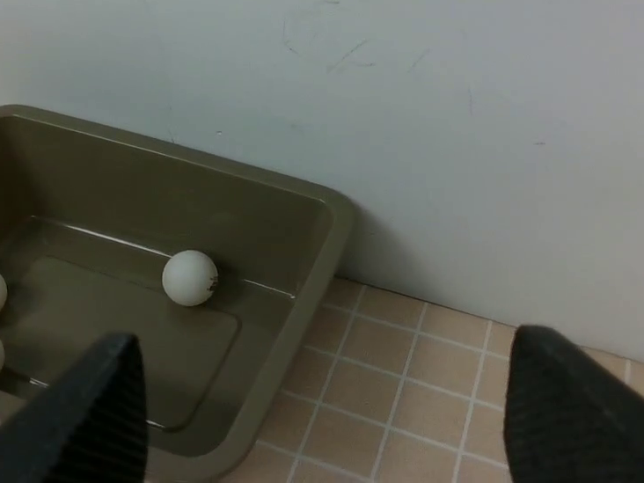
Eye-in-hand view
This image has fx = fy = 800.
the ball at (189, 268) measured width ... 4.0 cm
